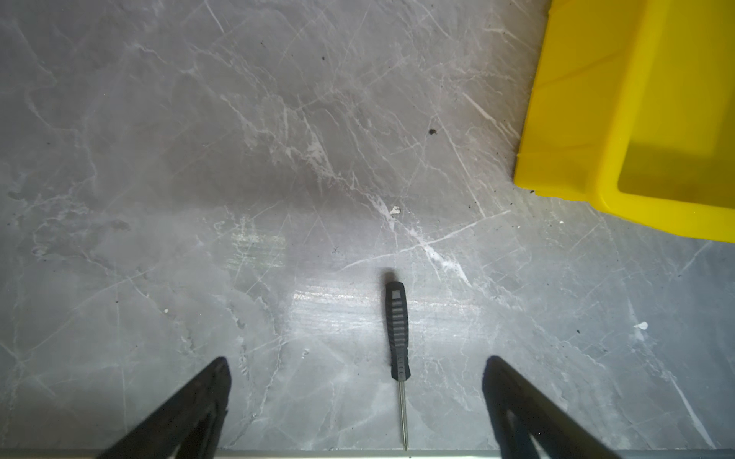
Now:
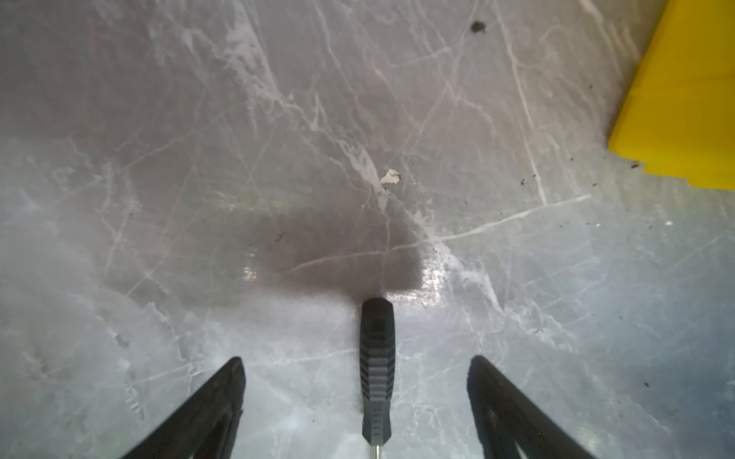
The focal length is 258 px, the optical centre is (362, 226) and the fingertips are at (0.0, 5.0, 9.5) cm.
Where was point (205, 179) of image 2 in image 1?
[294, 220]
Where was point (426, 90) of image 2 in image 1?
[409, 164]
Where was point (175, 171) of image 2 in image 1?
[279, 217]
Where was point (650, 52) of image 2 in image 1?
[524, 133]
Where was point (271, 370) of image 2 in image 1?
[330, 338]
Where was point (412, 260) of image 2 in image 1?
[412, 257]
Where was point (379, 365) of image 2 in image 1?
[399, 320]
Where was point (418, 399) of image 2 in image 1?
[426, 353]
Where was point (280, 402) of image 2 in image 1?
[336, 361]
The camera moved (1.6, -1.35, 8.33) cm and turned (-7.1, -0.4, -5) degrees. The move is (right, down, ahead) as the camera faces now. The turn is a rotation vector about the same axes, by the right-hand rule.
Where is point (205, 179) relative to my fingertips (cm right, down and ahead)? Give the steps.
In image 1: (294, 220)
Lens distortion: small
Corrected for the turn = (294, 220) rotated by (7.1, 0.4, 5) degrees = (297, 182)
Disparity in x = 297 - 205 = 92 px
Pixels from centre = 297 - 362 = -65 px
Depth = (focal length · move right - pixels from centre · move ahead) / disparity = (258 · 1.6 - (-65) · 8.33) / 92 = (412.8 - (-541.45)) / 92 = 954.25 / 92 = 10.4 cm
Right of the camera = (x - centre x) · depth / focal length = (205 - 362) · 10.4 / 258 = -6.3 cm
Down from the camera = (y - centre y) · depth / focal length = (179 - 226) · 10.4 / 258 = -1.9 cm
From the fingertips = (right, down, depth) - fingertips = (-6.3, -1.9, 10.4) - (0.0, 5.0, 9.5) = (-6.3, -6.9, 0.9) cm
Between the fingers? no
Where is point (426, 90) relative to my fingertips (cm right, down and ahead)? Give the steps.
In image 1: (409, 164)
Lens distortion: small
Corrected for the turn = (409, 164) rotated by (7.1, 0.4, 5) degrees = (420, 134)
Disparity in y = 134 - 90 = 44 px
Pixels from centre = 134 - 226 = -92 px
Depth = (focal length · move down - pixels from centre · move ahead) / disparity = (258 · (-1.35) - (-92) · 8.33) / 44 = (-348.3 - (-766.36)) / 44 = 418.06 / 44 = 9.5 cm
Right of the camera ≈ 2.4 cm
Down from the camera ≈ -4.7 cm
From the fingertips = (right, down, depth) - fingertips = (2.4, -4.7, 9.5) - (0.0, 5.0, 9.5) = (2.4, -9.7, 0.0) cm
Between the fingers? no
